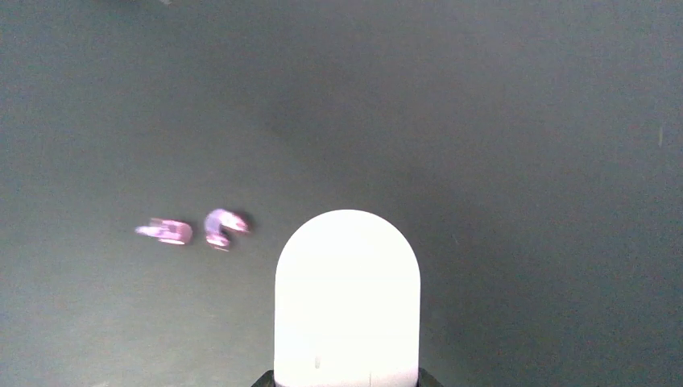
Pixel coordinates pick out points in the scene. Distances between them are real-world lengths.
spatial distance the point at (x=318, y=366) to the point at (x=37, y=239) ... 26 cm
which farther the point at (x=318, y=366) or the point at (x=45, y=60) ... the point at (x=45, y=60)
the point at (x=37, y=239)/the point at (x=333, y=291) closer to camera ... the point at (x=333, y=291)
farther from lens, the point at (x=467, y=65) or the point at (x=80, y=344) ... the point at (x=467, y=65)
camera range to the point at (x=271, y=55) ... 30 cm
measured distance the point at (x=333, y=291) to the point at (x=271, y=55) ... 26 cm
